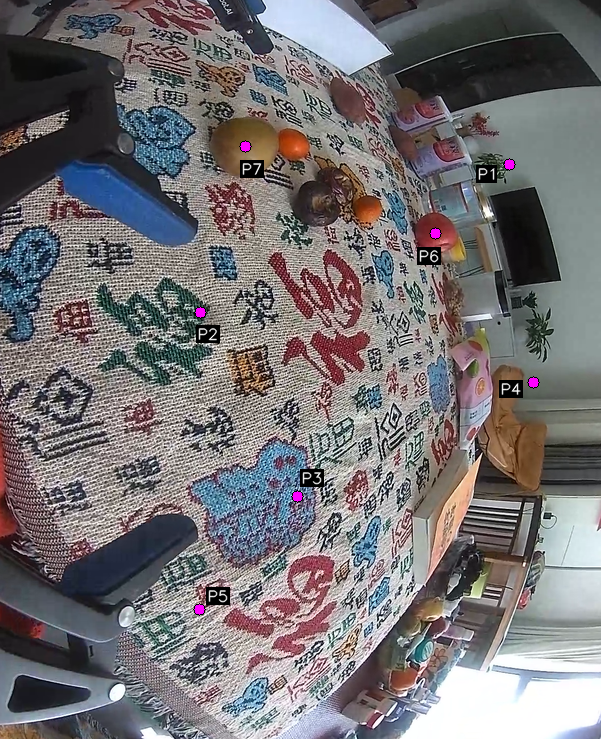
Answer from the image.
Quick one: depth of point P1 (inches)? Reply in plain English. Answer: It's about 78.0 inches away.
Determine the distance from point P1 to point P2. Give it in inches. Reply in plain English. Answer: Looks like 127.7 inches.
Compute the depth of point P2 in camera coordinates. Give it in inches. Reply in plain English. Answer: The depth is 7.3 inches.
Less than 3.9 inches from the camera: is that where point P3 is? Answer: Nope
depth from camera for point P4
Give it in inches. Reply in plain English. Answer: It's 91.5 inches away.
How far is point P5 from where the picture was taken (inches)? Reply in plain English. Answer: The depth is 6.3 inches.
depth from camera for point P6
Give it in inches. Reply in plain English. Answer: Its depth is about 16.3 inches.
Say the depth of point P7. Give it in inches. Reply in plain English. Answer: Depth: 6.8 inches.
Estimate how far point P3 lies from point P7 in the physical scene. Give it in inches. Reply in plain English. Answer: I get 10.0 inches.
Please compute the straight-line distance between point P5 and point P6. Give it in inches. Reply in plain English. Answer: The distance is about 20.4 inches.
